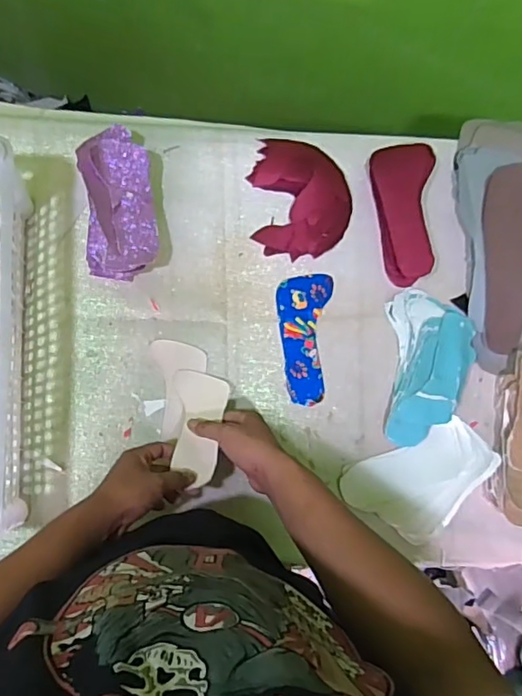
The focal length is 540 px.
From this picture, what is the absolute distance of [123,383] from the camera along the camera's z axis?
27.14 inches

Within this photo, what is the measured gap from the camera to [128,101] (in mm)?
1372

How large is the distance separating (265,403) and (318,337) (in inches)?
4.61

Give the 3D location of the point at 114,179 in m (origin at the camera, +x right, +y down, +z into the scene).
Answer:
(-0.190, -0.212, 0.683)

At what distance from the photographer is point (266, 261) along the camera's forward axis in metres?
0.758

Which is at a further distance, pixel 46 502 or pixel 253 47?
pixel 253 47

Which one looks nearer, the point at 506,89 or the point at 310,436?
the point at 310,436

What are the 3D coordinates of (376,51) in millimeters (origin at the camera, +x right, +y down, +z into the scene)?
(191, -511, 1021)

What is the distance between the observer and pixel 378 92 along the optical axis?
1.101m

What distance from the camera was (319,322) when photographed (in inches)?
29.80

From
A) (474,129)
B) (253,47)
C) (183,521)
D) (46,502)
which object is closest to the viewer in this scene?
(183,521)

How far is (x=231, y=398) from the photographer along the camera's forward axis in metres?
0.715

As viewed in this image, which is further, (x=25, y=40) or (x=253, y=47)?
(x=25, y=40)

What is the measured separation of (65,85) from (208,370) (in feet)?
3.464

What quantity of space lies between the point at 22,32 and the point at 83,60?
0.486 feet

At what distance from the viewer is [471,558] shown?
746 millimetres

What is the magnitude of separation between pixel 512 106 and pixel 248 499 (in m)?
0.831

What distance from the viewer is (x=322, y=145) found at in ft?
2.615

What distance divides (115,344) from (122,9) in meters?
0.797

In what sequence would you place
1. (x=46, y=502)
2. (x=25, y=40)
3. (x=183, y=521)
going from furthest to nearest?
(x=25, y=40) > (x=46, y=502) > (x=183, y=521)

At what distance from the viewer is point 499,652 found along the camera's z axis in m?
1.400

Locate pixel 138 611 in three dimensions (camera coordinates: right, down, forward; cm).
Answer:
(-7.9, 16.9, 32.2)

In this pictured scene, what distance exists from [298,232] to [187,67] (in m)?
0.682
